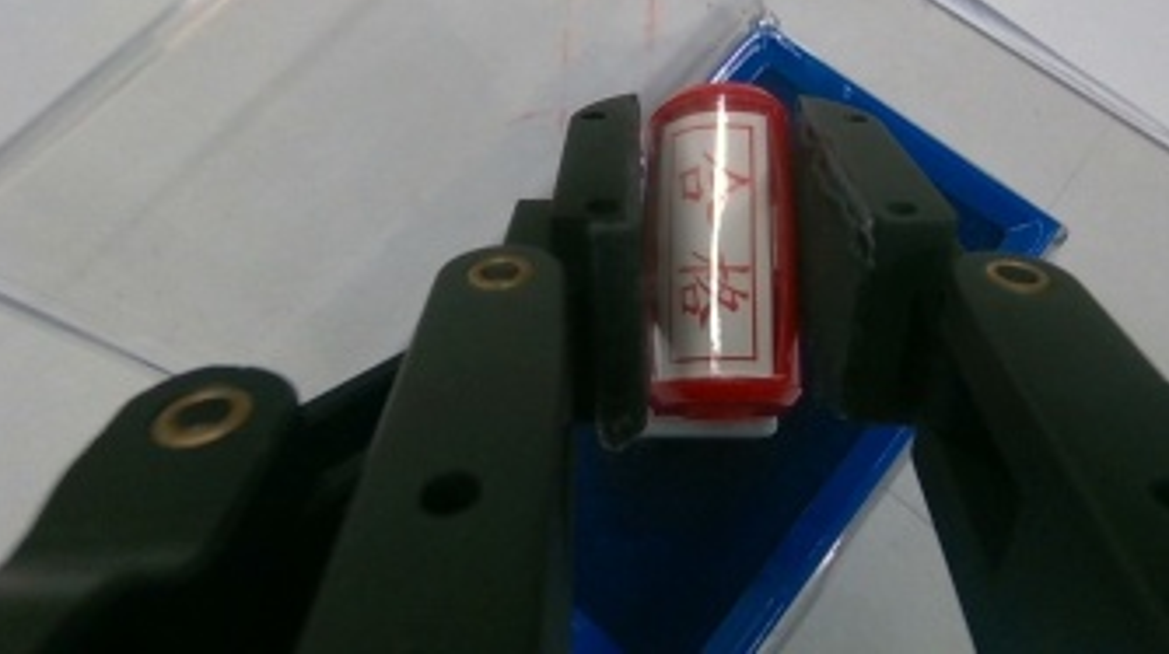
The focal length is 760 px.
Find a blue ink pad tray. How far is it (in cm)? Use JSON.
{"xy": [712, 550], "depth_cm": 14.7}
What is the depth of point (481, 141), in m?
0.192
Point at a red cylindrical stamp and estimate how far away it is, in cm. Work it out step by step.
Location: (719, 250)
Edges: (722, 85), (722, 424)
Size in pixels = 424 − 85 = 339 px
True size ≈ 4.8 cm
Distance from the camera = focal length × true size ÷ size in pixels = 760 × 4.8 ÷ 339 = 10.8 cm
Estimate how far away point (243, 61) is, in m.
0.201
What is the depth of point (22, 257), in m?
0.185
